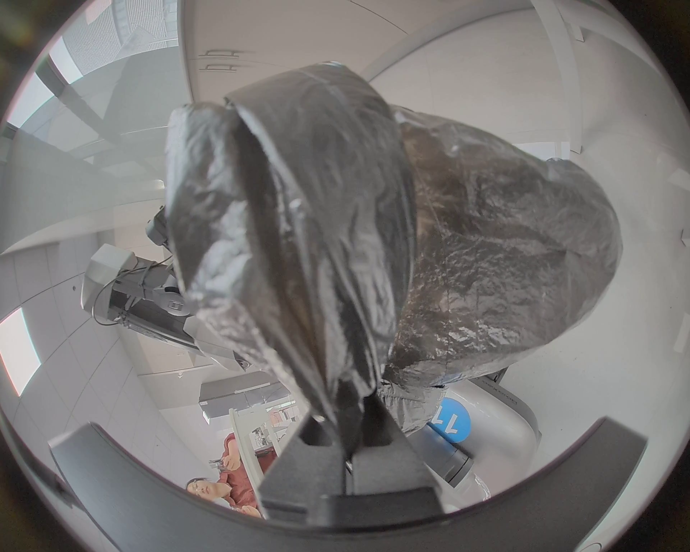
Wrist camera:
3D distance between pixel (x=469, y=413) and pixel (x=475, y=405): 1.7 cm
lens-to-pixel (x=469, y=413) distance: 24.3 cm
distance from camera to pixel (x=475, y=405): 24.2 cm
